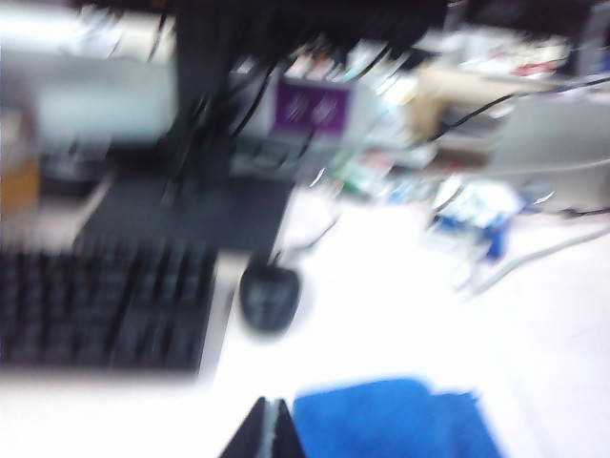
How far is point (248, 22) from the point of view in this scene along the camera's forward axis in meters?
0.477

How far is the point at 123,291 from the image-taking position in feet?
1.265

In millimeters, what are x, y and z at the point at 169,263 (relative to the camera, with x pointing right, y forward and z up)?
(-139, 418, -32)

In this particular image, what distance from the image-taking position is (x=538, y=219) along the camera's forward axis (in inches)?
26.10

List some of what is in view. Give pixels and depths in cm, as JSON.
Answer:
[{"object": "rag", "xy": [396, 420], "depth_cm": 27.4}]

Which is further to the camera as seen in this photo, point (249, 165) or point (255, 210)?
point (249, 165)

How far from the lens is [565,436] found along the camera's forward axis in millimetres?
354

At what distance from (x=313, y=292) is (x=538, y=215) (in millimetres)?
417

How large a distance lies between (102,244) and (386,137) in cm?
46.9

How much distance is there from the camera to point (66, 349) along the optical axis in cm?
33.7

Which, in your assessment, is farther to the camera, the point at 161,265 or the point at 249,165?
the point at 249,165

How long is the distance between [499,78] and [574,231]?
13.15 inches

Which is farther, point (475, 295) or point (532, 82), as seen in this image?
point (532, 82)

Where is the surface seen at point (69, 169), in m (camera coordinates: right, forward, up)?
(-0.345, 0.615, 0.086)

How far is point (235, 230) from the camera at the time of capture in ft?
1.751

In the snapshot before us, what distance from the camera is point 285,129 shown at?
2.099 ft

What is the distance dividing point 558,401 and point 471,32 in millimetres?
612

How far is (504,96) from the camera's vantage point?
2.358ft
